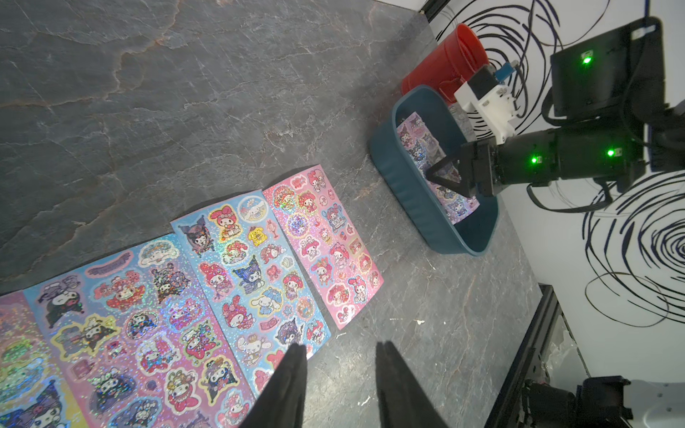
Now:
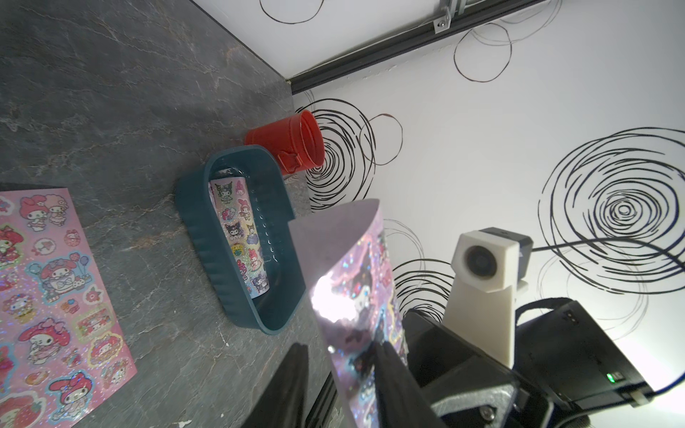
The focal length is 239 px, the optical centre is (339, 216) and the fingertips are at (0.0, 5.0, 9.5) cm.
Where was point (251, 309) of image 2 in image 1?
[454, 233]
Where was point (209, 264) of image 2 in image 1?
[408, 202]
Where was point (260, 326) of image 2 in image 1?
[466, 248]
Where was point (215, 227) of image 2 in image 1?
[410, 167]
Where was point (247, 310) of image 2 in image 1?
[449, 235]
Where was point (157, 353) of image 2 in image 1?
[391, 270]
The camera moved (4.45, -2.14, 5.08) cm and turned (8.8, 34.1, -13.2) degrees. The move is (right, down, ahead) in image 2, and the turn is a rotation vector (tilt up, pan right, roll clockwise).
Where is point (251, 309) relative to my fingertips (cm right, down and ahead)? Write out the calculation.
Match in image 1: (454, 233)
Lens distortion: small
Corrected for the turn = (454, 233) rotated by (-8.8, -34.1, 13.2) degrees = (295, 277)
Parallax in x = 295 - 251 = 44 px
Pixels from centre = 295 - 339 = -44 px
Depth = (focal length * move right - pixels from centre * move ahead) / parallax = (239 * 4.45 - (-44) * 5.08) / 44 = (1063.55 - (-223.52)) / 44 = 1287.07 / 44 = 29.3 cm
Right of the camera: about -10.9 cm
Down from the camera: about 10.7 cm
Offset = (right, down, depth) - fingertips = (-10.9, 10.7, 29.3) - (0.0, 5.0, 9.5) = (-10.9, 5.7, 19.8) cm
Would closing now pinch that exact spot? no
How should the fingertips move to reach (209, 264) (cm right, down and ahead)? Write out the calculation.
Match in image 1: (408, 202)
Lens distortion: small
Corrected for the turn = (408, 202) rotated by (-8.8, -34.1, 13.2) degrees = (259, 239)
Parallax in x = 259 - 209 = 50 px
Pixels from centre = 259 - 339 = -80 px
Depth = (focal length * move right - pixels from centre * move ahead) / parallax = (239 * 4.45 - (-80) * 5.08) / 50 = (1063.55 - (-406.4)) / 50 = 1469.95 / 50 = 29.4 cm
Right of the camera: about -16.0 cm
Down from the camera: about 5.5 cm
Offset = (right, down, depth) - fingertips = (-16.0, 5.5, 29.4) - (0.0, 5.0, 9.5) = (-16.0, 0.5, 19.9) cm
Would closing now pinch that exact spot? no
